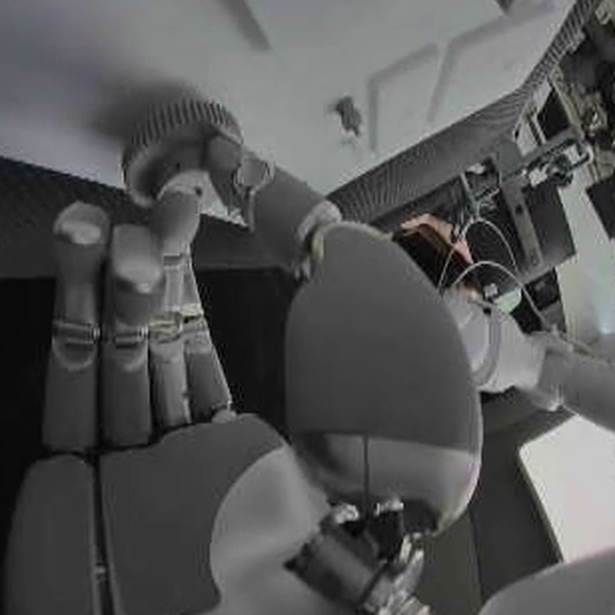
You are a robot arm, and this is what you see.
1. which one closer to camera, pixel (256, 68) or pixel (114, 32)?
pixel (114, 32)
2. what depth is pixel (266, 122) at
14.8cm
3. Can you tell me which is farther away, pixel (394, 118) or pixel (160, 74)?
pixel (394, 118)
